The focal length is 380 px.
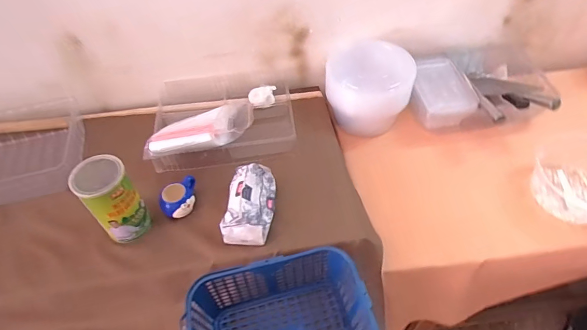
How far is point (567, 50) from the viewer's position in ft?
4.089

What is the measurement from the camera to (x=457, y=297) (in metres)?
0.990

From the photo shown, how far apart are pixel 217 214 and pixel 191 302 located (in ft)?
0.756

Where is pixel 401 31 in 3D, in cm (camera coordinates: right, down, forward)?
(30.7, -37.9, 109.6)

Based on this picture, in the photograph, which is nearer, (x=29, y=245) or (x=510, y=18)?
(x=29, y=245)

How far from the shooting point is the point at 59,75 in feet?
3.505

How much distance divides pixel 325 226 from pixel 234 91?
1.686 feet

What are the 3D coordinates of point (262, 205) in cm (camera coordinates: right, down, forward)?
(-6.8, 9.0, 84.7)

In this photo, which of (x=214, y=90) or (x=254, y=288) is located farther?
(x=214, y=90)

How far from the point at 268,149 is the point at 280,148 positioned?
0.031 m

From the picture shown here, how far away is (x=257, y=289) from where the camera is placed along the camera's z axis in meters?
0.815

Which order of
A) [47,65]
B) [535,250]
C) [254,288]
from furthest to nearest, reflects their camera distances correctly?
[47,65] > [535,250] > [254,288]

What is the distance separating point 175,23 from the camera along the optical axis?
1048 millimetres

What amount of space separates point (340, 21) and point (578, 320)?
1.338m

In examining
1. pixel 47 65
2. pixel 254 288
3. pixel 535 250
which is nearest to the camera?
pixel 254 288

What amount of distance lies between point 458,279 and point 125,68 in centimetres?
105.0

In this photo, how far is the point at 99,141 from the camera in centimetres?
109.9

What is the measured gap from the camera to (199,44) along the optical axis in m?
1.089

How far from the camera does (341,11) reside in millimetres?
1040

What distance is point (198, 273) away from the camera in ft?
2.808

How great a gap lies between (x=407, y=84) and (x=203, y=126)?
0.556 meters

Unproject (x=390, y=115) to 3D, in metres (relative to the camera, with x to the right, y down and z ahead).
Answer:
(0.268, -0.137, 1.060)
